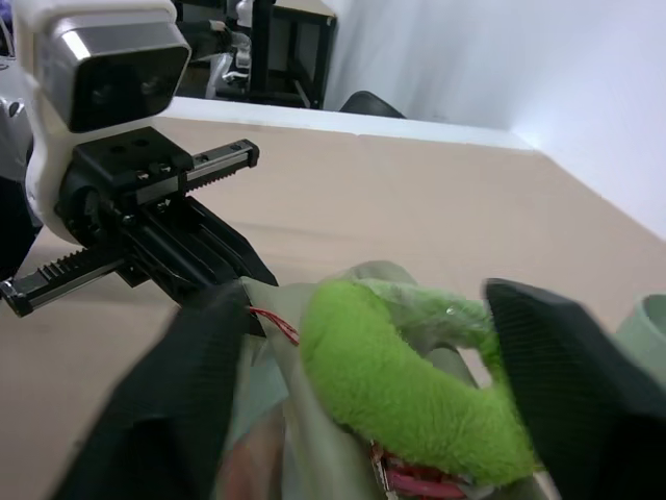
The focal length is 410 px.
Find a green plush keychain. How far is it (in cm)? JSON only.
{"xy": [364, 327], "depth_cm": 9.4}
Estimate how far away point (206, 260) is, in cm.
15.1
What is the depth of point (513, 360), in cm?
8.7
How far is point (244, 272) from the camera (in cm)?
14.8
